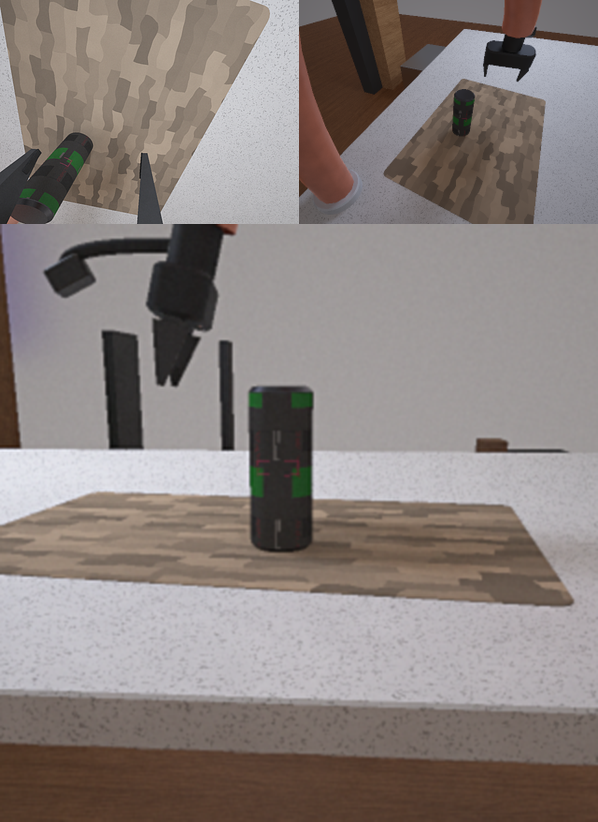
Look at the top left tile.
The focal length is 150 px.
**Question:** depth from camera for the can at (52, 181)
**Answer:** 18.8 cm

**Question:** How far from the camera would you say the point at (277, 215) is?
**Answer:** 37.9 cm

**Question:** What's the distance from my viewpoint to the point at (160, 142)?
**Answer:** 28.2 cm

